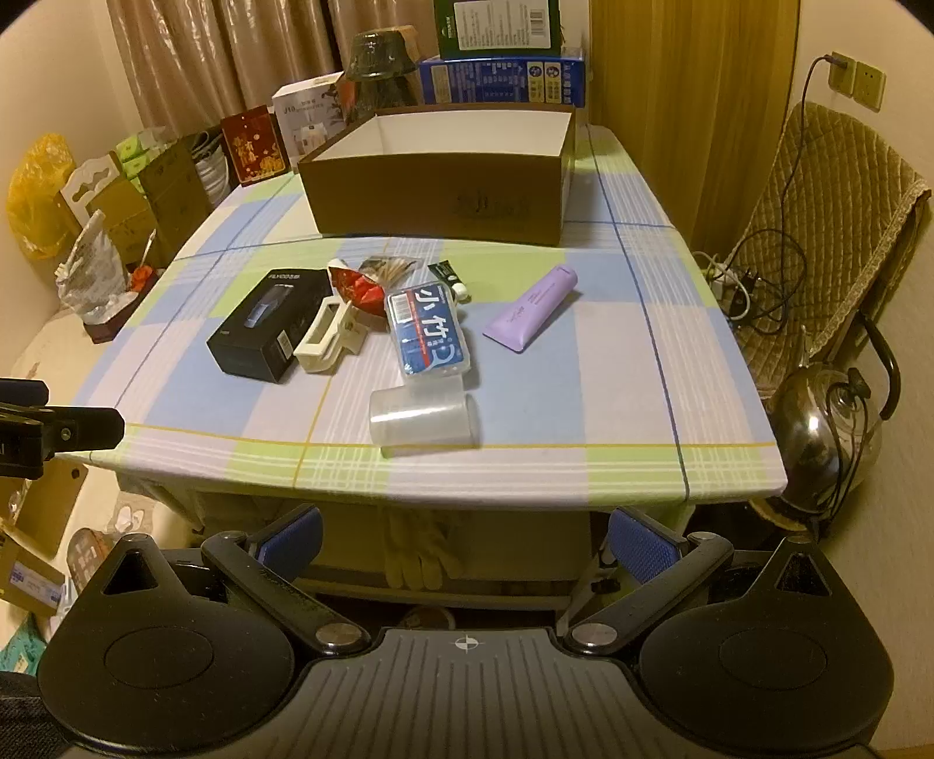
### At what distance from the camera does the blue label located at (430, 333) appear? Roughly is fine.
Roughly 35 cm

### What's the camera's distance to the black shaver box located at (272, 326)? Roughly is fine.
Roughly 37 cm

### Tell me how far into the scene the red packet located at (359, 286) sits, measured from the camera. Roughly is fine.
Roughly 39 cm

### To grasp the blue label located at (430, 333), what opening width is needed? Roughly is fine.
Roughly 5 cm

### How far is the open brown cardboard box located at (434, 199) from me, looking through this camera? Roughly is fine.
Roughly 48 cm

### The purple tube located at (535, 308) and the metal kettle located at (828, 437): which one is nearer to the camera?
The purple tube

